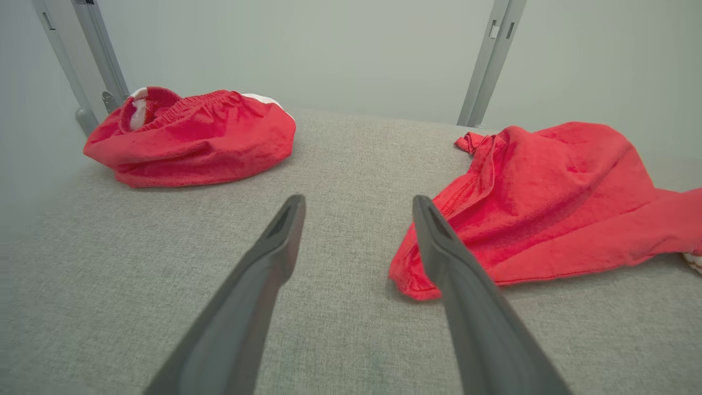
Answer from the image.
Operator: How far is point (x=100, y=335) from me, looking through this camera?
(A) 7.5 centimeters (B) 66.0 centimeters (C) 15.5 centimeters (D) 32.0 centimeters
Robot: (C) 15.5 centimeters
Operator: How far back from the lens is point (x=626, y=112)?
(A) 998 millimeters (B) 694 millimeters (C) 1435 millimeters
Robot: (B) 694 millimeters
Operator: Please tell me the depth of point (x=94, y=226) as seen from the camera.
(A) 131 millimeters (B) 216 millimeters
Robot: (B) 216 millimeters
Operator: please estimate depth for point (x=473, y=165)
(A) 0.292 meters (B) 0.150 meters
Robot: (A) 0.292 meters
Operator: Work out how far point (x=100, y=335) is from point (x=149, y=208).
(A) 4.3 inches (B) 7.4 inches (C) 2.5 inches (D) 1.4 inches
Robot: (A) 4.3 inches
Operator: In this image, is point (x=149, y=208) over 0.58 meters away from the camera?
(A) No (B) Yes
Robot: (A) No
